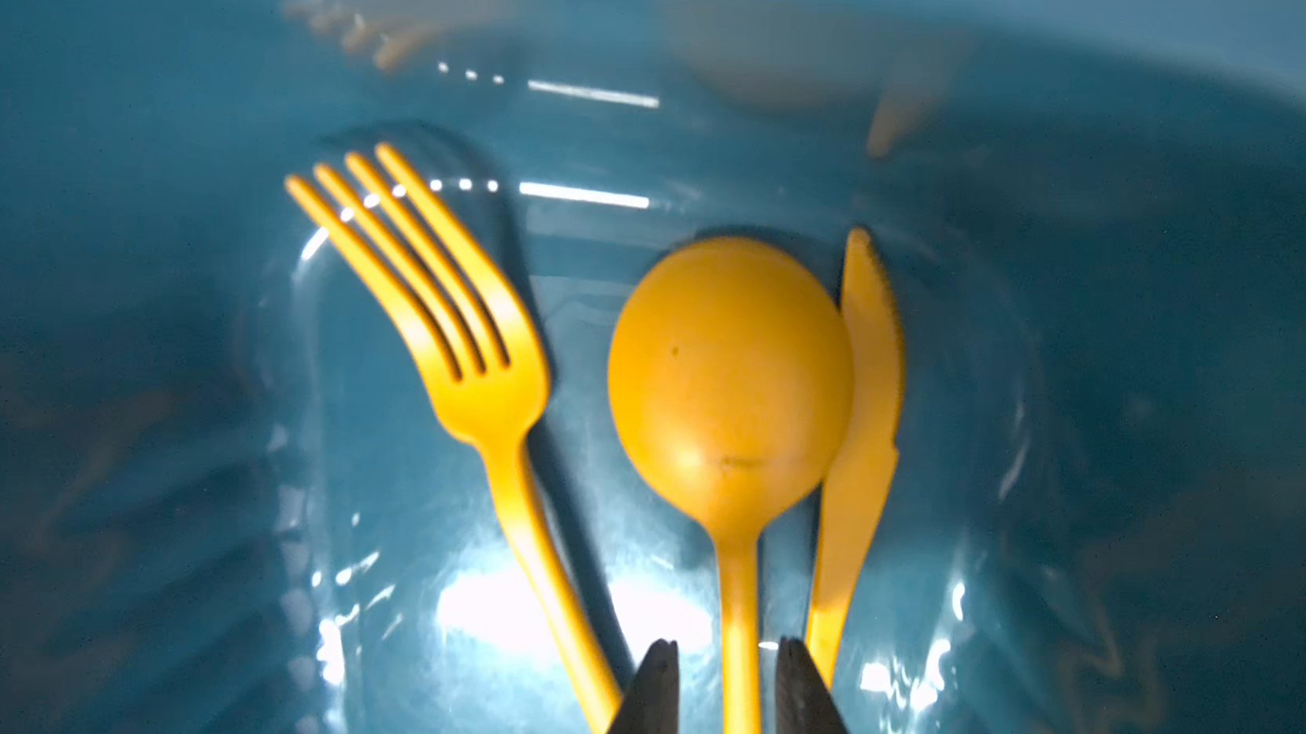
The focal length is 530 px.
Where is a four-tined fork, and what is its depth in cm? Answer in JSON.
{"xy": [467, 354], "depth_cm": 9.6}
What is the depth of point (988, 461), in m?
0.10
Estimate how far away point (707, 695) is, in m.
0.12
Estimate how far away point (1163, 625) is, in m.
0.07
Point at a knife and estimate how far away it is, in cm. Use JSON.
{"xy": [869, 403], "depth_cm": 9.5}
